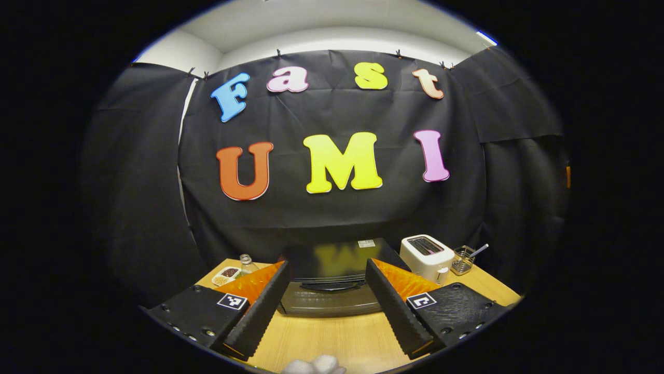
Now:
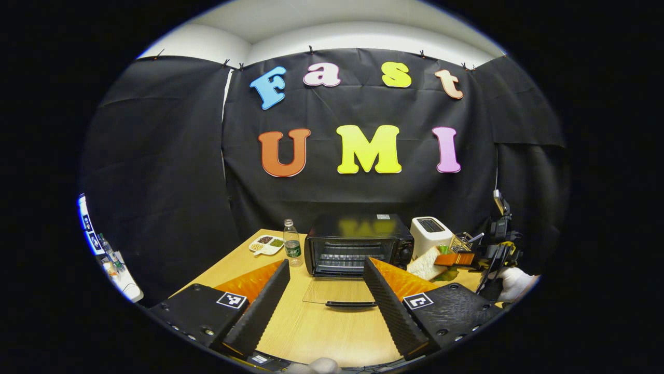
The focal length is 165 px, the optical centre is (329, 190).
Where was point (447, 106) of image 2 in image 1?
[428, 108]
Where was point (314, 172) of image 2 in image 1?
[279, 193]
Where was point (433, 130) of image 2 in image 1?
[415, 134]
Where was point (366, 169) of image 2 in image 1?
[340, 186]
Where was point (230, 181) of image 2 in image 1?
[189, 205]
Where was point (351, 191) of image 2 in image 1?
[325, 213]
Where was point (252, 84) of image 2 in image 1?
[213, 94]
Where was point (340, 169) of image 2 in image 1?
[310, 188]
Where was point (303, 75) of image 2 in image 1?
[267, 81]
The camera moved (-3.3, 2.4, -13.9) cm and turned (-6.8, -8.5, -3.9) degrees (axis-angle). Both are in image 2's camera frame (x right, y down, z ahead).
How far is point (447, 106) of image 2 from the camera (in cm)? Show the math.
In image 1: (428, 108)
Lens distortion: too large to triangulate
Depth: about 65.7 cm
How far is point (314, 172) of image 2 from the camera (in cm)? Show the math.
In image 1: (279, 193)
Lens distortion: small
Without the rotation = (279, 193) rotated by (6.8, 8.5, 3.9) degrees = (305, 171)
Parallax in x = 305 - 314 = -9 px, too small to triangulate
Depth: about 87.3 cm
